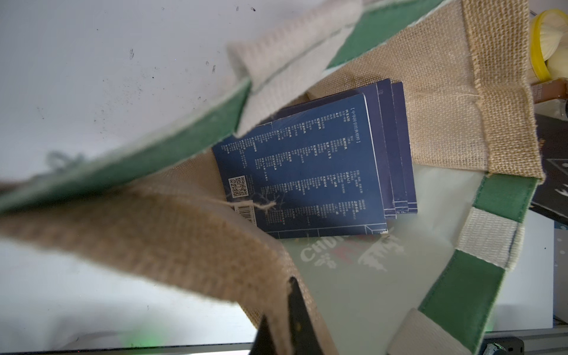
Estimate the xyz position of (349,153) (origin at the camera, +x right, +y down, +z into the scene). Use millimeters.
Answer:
(66, -19, 197)

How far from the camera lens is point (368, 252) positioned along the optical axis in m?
0.187

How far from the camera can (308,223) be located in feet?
0.725

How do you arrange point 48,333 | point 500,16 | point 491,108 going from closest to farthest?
point 500,16 → point 491,108 → point 48,333

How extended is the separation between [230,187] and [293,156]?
0.301 ft

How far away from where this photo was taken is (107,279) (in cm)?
23.5

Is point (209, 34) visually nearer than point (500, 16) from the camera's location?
No

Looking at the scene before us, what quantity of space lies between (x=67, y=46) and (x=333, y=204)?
0.357 meters

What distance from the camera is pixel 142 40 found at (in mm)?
259

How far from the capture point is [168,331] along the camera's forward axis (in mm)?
249

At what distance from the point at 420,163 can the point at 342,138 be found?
10.6 cm

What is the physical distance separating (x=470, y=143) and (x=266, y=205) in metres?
0.217

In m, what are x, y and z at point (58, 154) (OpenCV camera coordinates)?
(-0.258, -0.020, 0.228)

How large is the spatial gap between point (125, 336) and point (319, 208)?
272 mm

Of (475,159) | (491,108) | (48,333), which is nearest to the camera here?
(491,108)

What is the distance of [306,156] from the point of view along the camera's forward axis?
0.696ft

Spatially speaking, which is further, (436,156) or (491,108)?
(436,156)

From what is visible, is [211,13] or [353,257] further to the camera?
[211,13]

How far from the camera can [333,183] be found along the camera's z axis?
0.678ft

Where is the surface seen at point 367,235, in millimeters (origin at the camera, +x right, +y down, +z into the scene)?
(87, 59, 202)

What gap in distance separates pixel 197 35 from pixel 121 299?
1.094 ft

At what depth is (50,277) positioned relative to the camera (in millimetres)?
221

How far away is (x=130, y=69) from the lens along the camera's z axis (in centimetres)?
25.3
